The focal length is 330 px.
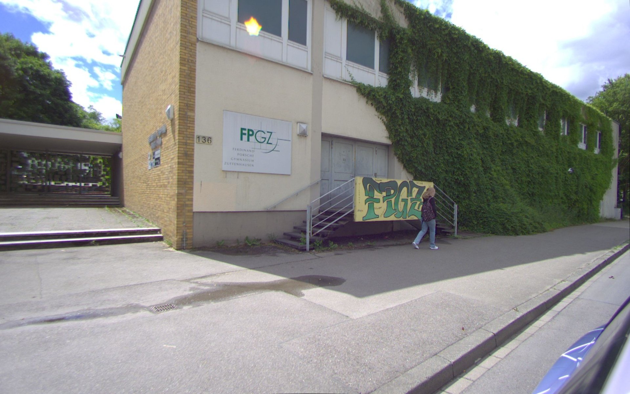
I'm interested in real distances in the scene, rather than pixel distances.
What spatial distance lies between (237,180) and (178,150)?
1577mm

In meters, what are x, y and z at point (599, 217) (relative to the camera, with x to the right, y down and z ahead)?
(21.35, 1.70, 24.10)

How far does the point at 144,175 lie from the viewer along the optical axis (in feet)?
38.3

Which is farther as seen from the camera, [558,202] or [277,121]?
[558,202]

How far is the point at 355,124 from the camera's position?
10697 millimetres

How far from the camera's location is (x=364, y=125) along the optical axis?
10.9 m

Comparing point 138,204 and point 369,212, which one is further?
point 138,204

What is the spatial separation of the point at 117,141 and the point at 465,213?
18.4 m

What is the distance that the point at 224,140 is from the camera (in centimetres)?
814

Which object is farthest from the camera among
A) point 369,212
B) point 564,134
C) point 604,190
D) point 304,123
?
point 604,190

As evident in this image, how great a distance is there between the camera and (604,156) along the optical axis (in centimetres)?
2551

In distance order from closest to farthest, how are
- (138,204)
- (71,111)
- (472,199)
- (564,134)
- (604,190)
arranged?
(138,204) → (472,199) → (564,134) → (604,190) → (71,111)

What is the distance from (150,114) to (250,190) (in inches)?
196

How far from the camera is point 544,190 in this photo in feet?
59.9

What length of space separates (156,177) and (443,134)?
422 inches

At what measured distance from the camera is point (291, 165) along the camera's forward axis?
928 cm

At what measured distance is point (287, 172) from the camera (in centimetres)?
921

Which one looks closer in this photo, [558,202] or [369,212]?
[369,212]

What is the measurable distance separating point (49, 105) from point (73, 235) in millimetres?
27015

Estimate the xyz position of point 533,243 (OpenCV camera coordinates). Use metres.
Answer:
(7.38, 1.59, 10.81)

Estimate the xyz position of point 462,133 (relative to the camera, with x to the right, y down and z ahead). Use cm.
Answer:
(639, -241, 1375)

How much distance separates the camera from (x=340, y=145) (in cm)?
1075

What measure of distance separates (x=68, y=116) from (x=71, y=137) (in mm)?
14863
